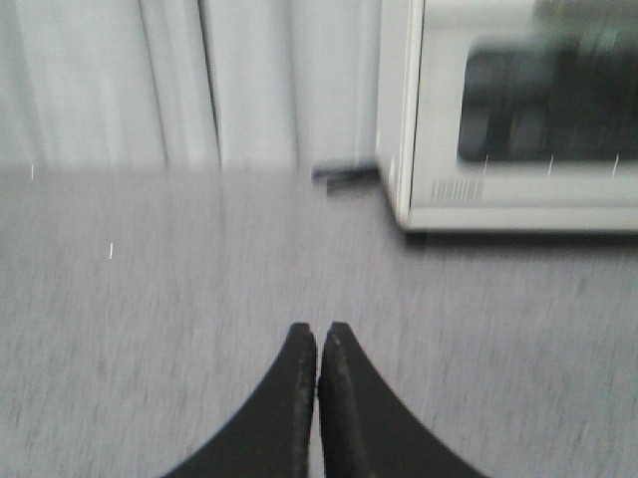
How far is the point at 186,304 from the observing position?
33.3 cm

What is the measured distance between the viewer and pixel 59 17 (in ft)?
1.96

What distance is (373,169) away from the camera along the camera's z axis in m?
0.59

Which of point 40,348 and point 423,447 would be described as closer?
point 423,447

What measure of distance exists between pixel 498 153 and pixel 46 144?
57.1cm

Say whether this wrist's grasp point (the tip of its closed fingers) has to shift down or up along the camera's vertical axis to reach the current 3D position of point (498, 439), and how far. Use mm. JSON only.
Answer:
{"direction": "down", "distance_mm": 66}

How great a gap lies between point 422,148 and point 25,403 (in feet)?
0.98

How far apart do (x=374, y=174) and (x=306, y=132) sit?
0.12 metres

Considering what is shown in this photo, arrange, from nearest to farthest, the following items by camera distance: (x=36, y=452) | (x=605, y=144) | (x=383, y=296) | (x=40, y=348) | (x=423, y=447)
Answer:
(x=423, y=447) < (x=36, y=452) < (x=40, y=348) < (x=383, y=296) < (x=605, y=144)

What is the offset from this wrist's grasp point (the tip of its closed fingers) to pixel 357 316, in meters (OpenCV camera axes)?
(0.025, 0.030, 0.201)

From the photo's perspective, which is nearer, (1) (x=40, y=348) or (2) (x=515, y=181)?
(1) (x=40, y=348)

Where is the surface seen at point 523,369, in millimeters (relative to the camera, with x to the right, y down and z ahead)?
(109, 81, 266)

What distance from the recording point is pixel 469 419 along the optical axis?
0.23m

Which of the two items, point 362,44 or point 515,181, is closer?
point 515,181

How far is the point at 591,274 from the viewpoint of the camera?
36.9 centimetres

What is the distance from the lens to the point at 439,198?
0.39 metres

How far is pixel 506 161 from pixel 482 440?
228 millimetres

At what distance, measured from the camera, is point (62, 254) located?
0.41 metres

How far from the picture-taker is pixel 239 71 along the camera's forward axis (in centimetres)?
62.1

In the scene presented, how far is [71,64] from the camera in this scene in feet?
2.03

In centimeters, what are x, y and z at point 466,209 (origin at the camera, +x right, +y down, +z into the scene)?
(11.4, -0.7, 38.3)

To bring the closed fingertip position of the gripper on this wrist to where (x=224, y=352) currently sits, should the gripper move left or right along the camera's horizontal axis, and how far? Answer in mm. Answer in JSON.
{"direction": "left", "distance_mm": 54}

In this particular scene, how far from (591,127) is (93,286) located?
385 millimetres

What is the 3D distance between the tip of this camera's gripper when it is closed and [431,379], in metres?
0.16

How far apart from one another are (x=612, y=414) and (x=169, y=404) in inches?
8.38

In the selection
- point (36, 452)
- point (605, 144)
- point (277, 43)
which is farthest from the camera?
point (277, 43)

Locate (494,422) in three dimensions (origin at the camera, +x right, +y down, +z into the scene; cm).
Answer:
(8.1, 9.5, 23.0)
